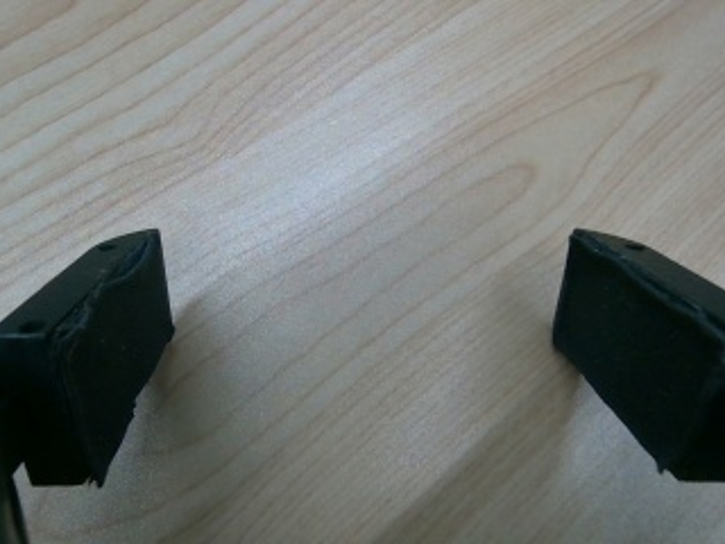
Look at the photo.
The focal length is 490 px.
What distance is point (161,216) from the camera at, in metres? Maybe 0.110 metres.
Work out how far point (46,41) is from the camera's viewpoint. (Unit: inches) It's 5.0 inches away.
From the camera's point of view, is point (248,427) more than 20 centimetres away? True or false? false
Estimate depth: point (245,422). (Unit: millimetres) 94 millimetres from the camera.
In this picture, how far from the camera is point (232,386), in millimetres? It's about 97 millimetres away.
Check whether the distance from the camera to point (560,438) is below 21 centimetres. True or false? true
